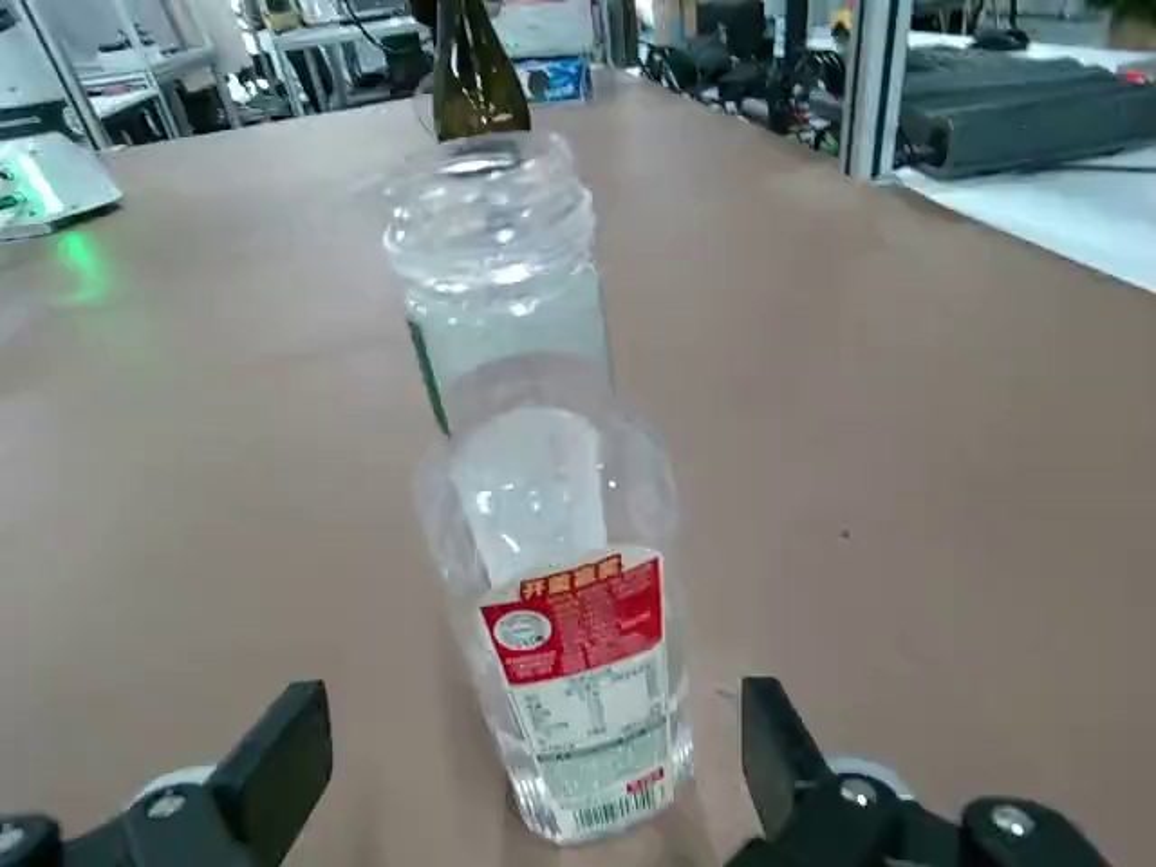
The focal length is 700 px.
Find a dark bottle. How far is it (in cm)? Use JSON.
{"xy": [479, 98], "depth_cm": 58.4}
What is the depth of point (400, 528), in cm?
35.4
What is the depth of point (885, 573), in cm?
29.4
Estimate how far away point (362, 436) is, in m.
0.432
